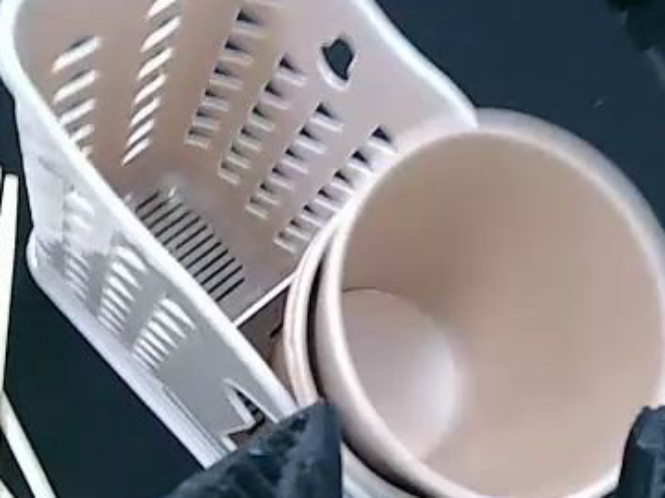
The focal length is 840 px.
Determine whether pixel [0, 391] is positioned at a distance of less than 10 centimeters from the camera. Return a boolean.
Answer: false
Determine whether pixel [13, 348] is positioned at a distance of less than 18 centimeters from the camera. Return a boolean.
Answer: false
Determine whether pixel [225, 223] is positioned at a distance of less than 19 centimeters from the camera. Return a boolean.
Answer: false
